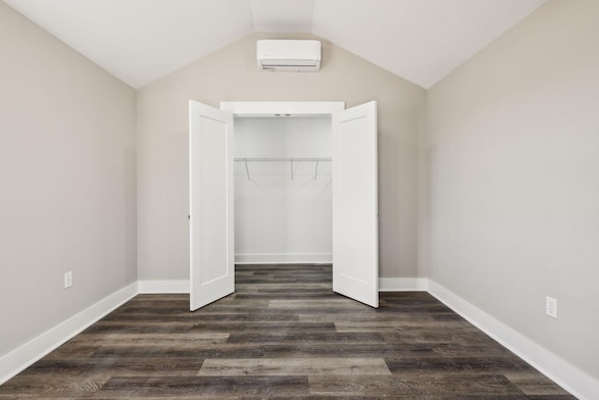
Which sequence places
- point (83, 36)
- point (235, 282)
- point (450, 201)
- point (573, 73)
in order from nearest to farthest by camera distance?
point (573, 73) → point (83, 36) → point (450, 201) → point (235, 282)

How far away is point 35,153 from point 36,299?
100 cm

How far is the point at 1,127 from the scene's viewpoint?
5.72 ft

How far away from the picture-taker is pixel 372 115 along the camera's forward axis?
2856mm

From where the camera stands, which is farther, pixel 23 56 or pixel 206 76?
pixel 206 76

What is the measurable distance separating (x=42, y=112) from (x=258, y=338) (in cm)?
227

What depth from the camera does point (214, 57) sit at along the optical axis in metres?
3.28

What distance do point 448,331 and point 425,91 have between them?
2500 mm

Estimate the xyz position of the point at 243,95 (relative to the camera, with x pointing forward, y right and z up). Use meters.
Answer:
(3.30, -0.64, 1.19)

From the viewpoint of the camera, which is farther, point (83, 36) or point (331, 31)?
point (331, 31)

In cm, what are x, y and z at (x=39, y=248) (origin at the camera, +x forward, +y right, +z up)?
(202, -181, -33)

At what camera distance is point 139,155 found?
129 inches

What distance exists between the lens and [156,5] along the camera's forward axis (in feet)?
7.57

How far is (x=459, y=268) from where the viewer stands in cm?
277

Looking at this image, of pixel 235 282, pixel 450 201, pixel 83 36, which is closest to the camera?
pixel 83 36

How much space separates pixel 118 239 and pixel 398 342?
2.76 metres

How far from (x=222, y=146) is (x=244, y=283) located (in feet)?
5.55

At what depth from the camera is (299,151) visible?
4.72 metres

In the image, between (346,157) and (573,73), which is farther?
(346,157)

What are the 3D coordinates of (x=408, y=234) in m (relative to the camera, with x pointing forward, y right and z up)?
(3.38, 1.24, -0.39)

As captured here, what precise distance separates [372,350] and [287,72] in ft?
9.43

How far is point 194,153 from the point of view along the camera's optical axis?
9.30ft

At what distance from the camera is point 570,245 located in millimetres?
1691
